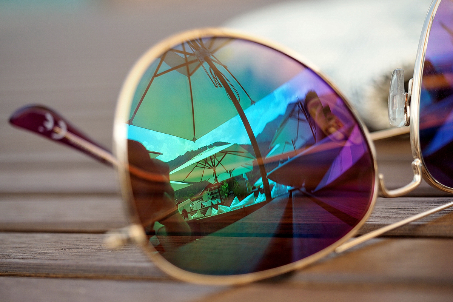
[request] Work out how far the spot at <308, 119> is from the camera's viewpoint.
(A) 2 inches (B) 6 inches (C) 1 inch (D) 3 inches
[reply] (D) 3 inches
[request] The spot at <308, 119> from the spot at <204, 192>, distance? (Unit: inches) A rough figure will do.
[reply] 1 inch
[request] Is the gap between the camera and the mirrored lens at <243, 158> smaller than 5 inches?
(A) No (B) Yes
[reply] (B) Yes
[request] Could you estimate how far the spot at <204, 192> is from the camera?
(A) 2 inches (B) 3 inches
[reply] (B) 3 inches
